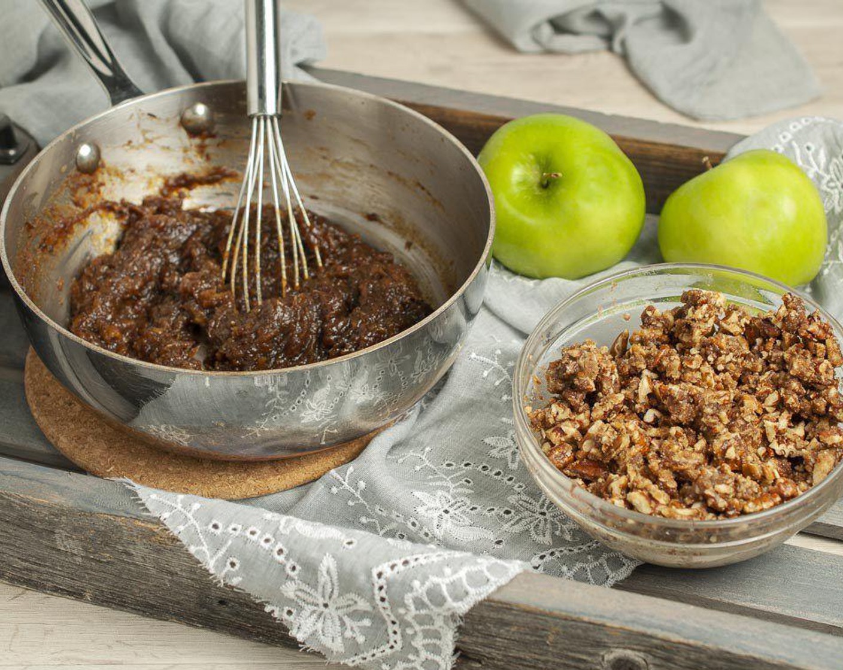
check: width of the green apple at column 748, row 218 < 20cm? (yes/no)
yes
How long is the sticky filling in pan?
16.7cm
